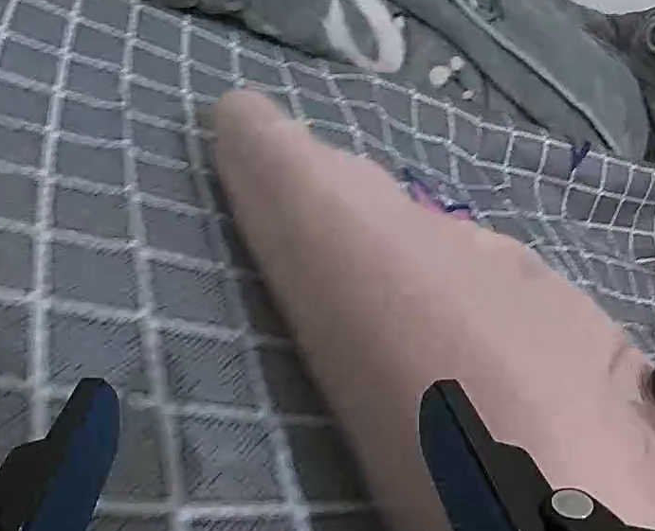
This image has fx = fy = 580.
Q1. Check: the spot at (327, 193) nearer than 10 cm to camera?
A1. No.

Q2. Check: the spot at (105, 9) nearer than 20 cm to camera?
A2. No.

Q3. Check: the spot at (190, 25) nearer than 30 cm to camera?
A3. No.

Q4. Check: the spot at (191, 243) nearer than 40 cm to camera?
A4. Yes.

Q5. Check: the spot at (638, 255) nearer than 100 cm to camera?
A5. Yes.

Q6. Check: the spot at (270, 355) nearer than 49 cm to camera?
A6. Yes.

